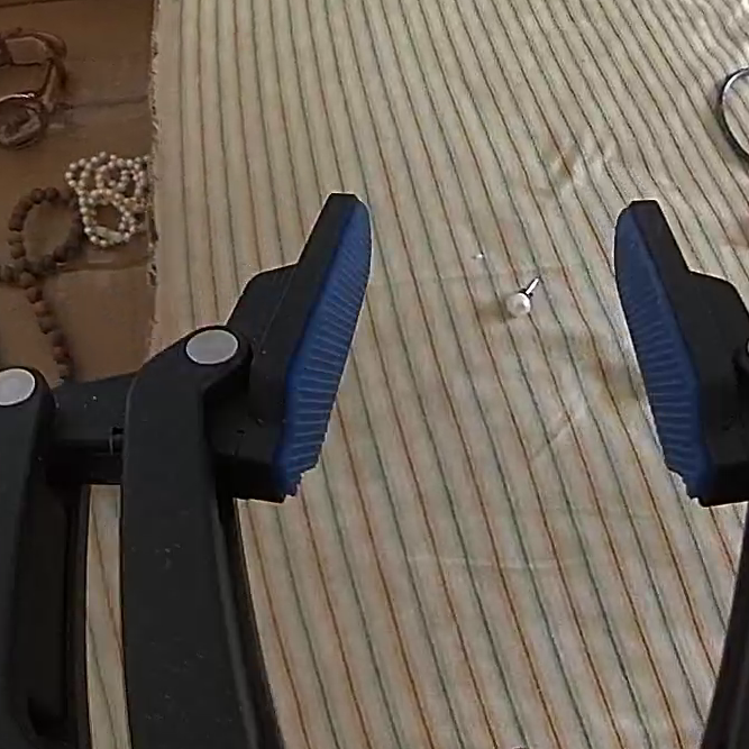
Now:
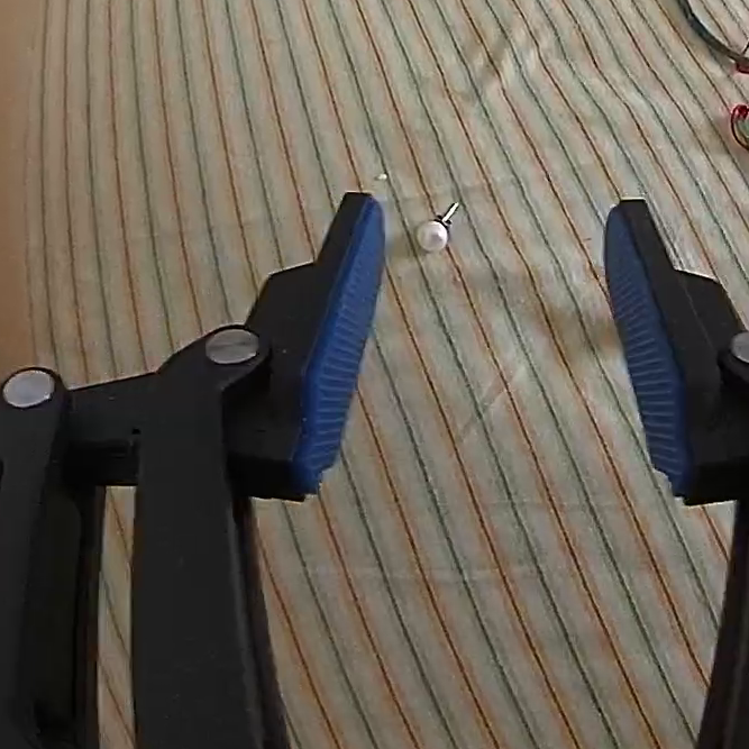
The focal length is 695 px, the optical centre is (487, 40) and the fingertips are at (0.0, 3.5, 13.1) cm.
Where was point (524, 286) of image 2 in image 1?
[587, 346]
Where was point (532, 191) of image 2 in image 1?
[596, 273]
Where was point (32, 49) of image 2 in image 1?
[170, 125]
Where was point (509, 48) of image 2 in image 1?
[579, 155]
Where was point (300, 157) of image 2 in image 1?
[413, 239]
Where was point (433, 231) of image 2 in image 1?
[518, 300]
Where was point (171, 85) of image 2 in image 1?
[300, 171]
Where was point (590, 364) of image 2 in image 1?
[633, 407]
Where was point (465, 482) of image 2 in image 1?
[535, 493]
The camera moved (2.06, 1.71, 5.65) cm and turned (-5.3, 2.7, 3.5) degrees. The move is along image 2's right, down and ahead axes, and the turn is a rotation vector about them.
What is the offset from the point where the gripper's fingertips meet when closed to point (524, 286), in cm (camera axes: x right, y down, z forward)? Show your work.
Same point in image 1: (587, 346)
Lens distortion: too large to triangulate
Estimated depth ~ 18.9 cm
Right of the camera ~ 1.1 cm
Down from the camera ~ 7.0 cm
Offset = (right, down, depth) - fingertips = (1.1, 7.0, 18.9) - (0.0, 3.5, 13.1) = (1.1, 3.5, 5.8) cm
If I closed now, would that point be between the fingertips? no
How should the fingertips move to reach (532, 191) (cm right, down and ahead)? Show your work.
Same point in image 1: (596, 273)
Lens distortion: too large to triangulate
Estimated depth ~ 21.0 cm
Right of the camera = (x - centre x) * depth / focal length = (532 - 487) * 21.0 / 695 = 1.4 cm
Down from the camera = (y - centre y) * depth / focal length = (191 - 40) * 21.0 / 695 = 4.6 cm
Offset = (right, down, depth) - fingertips = (1.4, 4.6, 21.0) - (0.0, 3.5, 13.1) = (1.4, 1.1, 7.9) cm
If I closed now, would that point be between the fingertips? no
